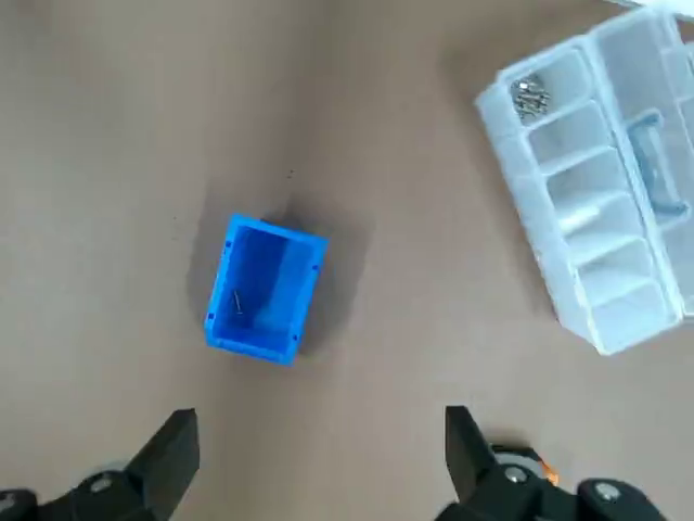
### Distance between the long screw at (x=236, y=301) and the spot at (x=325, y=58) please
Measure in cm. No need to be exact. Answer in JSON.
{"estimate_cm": 34}

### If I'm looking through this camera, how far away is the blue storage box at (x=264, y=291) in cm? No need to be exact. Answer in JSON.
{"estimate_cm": 57}

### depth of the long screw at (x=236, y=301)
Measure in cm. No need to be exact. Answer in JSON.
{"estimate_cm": 56}

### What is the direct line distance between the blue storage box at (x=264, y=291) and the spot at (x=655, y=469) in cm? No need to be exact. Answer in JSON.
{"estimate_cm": 65}

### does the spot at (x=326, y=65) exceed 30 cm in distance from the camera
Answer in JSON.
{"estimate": true}

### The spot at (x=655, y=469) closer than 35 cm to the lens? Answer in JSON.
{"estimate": false}

